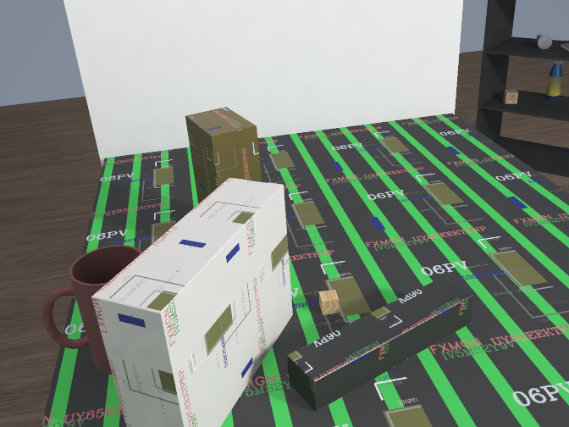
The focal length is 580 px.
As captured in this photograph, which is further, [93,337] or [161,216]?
[161,216]

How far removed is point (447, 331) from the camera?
616mm

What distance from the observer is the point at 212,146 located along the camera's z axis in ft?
2.329

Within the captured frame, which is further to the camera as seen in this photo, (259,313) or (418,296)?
(418,296)

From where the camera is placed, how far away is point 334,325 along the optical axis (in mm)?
648

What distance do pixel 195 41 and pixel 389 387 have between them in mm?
771

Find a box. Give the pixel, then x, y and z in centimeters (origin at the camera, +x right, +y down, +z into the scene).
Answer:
(378, 342), at (9.0, 12.5, 56.1)

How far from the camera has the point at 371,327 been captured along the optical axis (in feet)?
1.908

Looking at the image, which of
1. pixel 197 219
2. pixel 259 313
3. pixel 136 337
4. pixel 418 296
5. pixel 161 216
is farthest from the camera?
pixel 161 216

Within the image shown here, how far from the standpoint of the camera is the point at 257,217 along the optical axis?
0.544 m

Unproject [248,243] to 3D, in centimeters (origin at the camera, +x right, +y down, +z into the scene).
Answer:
(-3.3, 2.8, 53.3)

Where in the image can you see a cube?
(328, 302)

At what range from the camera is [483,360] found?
58.6 cm

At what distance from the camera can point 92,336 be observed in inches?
22.93

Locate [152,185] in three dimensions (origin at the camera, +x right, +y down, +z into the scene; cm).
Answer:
(-23.2, -5.0, 101.5)

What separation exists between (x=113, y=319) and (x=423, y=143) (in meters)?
0.801

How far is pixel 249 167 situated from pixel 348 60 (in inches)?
20.27

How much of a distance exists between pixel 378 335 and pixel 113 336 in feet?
0.845

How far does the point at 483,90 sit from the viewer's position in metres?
2.175
